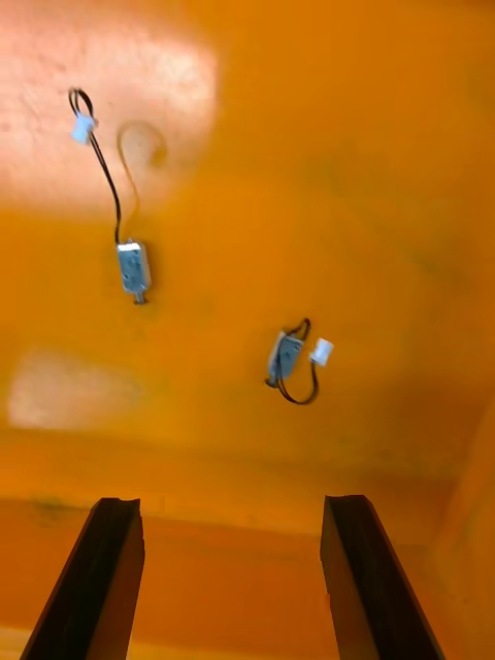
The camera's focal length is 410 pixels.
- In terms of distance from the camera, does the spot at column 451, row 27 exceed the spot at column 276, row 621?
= No.
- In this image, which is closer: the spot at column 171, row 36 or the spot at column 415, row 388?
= spot at column 171, row 36
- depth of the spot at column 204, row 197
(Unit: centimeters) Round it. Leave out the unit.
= 17
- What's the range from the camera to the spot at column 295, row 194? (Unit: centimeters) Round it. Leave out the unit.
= 17
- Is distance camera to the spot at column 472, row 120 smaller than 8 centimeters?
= No.
